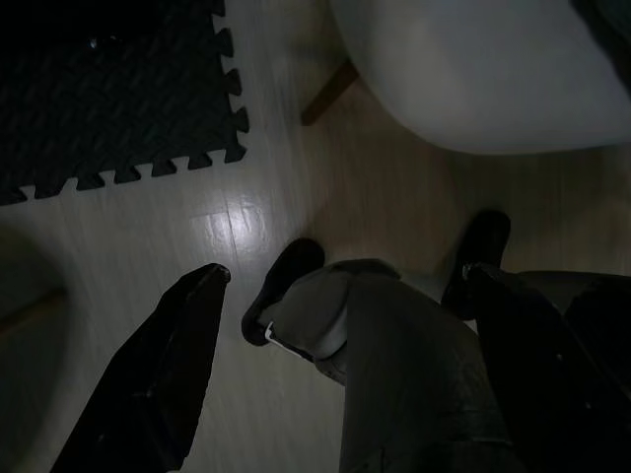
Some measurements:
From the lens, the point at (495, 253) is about 64 cm away.
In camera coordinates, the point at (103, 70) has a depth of 56 cm.
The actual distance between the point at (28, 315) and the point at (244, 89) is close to 45 cm.
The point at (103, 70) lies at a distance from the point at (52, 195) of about 20 cm.
